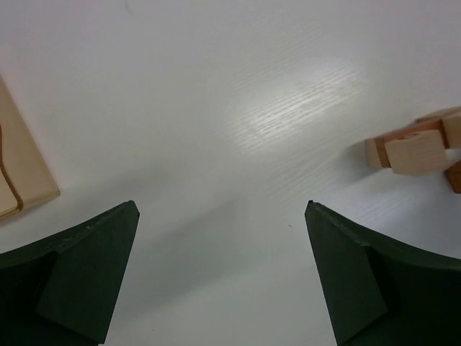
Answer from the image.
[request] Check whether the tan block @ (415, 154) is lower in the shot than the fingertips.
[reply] No.
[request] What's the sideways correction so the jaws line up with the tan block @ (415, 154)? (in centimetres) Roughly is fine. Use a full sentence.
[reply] Compared with the fingertips, the tan block @ (415, 154) sits off to the side by 15 cm to the right.
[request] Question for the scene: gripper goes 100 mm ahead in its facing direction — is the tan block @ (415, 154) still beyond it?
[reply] No
